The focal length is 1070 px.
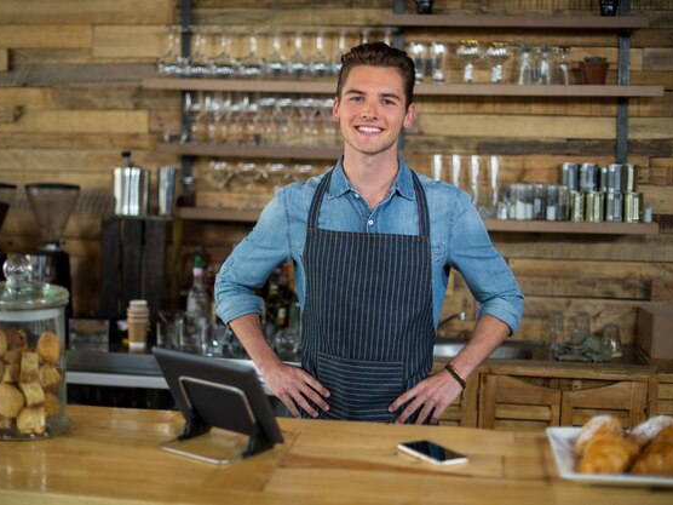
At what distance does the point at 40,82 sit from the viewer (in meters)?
5.14

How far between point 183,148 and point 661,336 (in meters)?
2.20

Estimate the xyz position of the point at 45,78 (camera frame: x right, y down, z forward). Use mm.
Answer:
(-1409, -844, 5138)

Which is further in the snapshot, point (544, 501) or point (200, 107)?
point (200, 107)

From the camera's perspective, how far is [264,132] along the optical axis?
4812 millimetres

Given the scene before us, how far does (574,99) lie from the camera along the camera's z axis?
15.8ft

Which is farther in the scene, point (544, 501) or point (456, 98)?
point (456, 98)

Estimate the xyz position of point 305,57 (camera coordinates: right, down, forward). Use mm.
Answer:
(-141, -890, 4862)

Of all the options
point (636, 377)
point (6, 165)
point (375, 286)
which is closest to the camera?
point (375, 286)

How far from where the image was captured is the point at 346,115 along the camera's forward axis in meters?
2.87

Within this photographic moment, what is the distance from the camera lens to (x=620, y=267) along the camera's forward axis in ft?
15.9

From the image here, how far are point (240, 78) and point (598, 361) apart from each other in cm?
197

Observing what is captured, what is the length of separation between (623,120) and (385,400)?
244cm

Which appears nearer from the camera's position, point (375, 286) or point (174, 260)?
point (375, 286)

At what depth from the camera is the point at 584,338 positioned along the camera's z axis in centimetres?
447

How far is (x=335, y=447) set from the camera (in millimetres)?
2248

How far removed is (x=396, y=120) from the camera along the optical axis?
9.38 feet

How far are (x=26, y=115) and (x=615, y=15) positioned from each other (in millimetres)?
2802

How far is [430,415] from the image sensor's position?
281 cm

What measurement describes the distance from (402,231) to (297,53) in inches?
79.9

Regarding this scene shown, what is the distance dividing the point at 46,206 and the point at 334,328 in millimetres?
2243

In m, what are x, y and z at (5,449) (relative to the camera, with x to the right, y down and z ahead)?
(-0.69, 0.41, 2.21)

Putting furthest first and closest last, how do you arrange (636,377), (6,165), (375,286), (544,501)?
1. (6,165)
2. (636,377)
3. (375,286)
4. (544,501)
